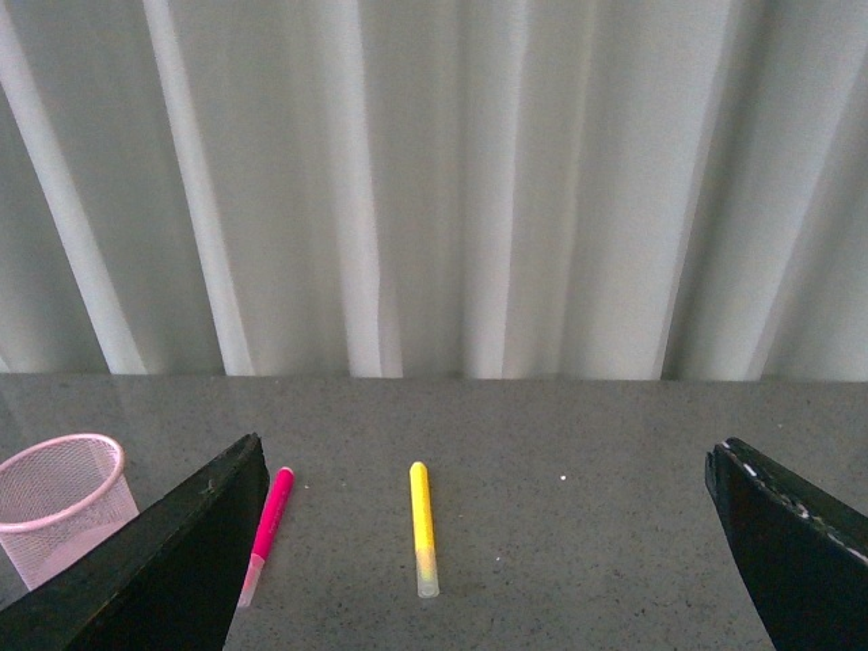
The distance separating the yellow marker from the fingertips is 36.2 cm.
